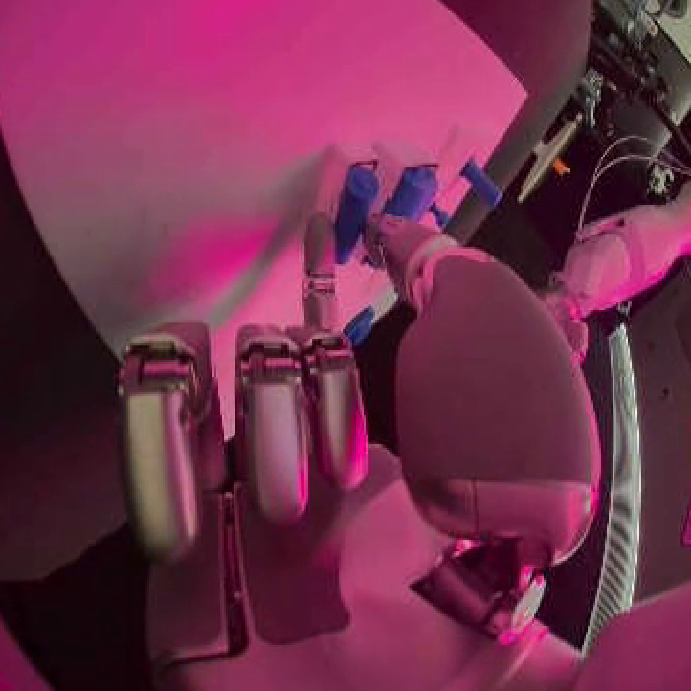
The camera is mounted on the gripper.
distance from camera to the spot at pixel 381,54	7.3cm
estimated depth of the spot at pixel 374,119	9.9cm
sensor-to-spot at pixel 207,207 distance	7.8cm
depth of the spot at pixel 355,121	9.2cm
